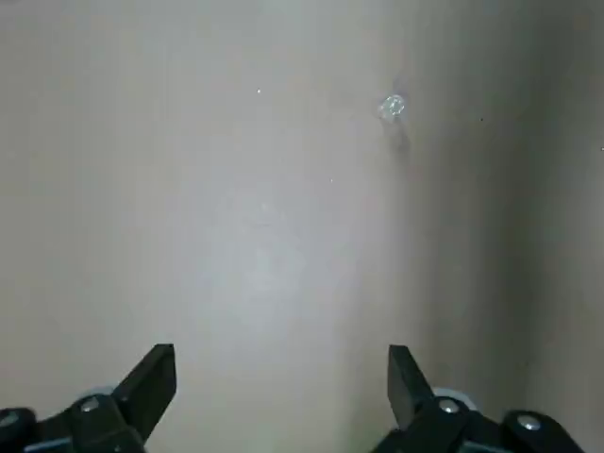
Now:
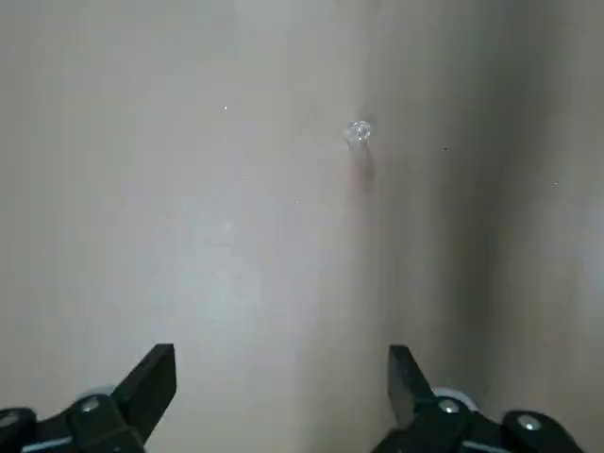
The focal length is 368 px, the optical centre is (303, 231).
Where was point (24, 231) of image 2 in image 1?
[75, 222]
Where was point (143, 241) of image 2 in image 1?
[184, 226]
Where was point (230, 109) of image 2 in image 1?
[262, 92]
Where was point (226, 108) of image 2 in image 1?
[257, 91]
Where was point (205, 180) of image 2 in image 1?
[240, 164]
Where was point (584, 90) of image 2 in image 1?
out of view
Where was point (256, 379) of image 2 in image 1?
[297, 358]
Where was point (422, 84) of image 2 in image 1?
[457, 52]
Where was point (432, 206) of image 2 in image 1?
[471, 179]
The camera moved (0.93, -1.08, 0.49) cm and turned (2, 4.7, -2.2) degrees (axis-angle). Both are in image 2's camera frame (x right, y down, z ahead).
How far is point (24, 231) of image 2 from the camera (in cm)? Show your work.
Match in image 1: (75, 222)
Lens distortion: small
With the camera's turn undone = (75, 222) rotated by (-2, -4.7, 2.2) degrees = (31, 225)
Shift in x = 31 - 24 = 7 px, too small to triangulate
Depth by eye ~ 57.9 cm
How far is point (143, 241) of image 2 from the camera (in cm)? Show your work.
Match in image 1: (184, 226)
Lens distortion: small
With the camera's turn undone = (184, 226) rotated by (-2, -4.7, 2.2) degrees = (150, 234)
Shift in x = 150 - 143 = 7 px, too small to triangulate
Depth by eye ~ 57.7 cm
